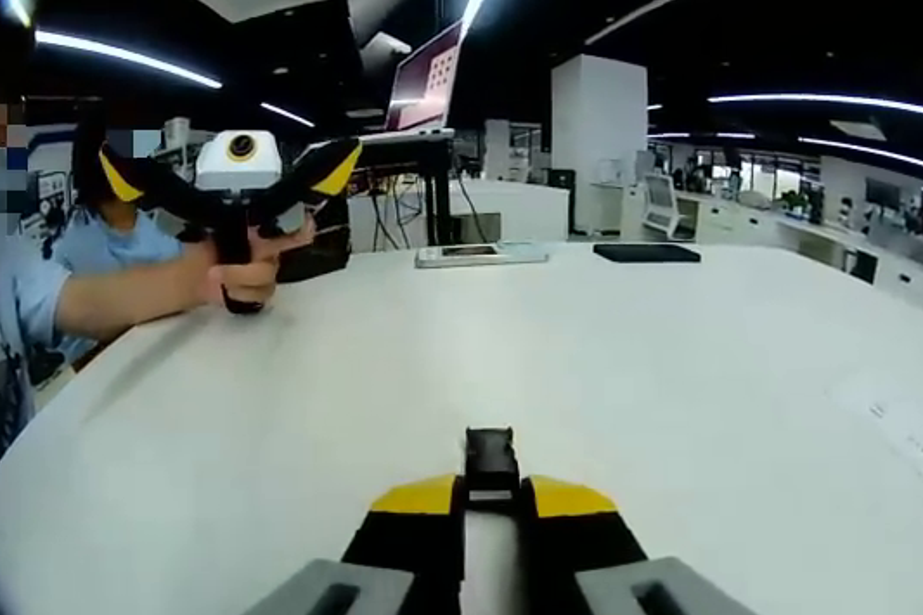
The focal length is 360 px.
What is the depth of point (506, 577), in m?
0.09
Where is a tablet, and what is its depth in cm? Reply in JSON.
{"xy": [478, 255], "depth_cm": 43.4}
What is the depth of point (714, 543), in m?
0.09
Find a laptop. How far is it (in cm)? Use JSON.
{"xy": [428, 80], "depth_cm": 63.8}
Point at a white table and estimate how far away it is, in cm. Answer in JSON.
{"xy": [724, 427], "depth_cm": 14.5}
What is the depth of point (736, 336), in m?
0.24
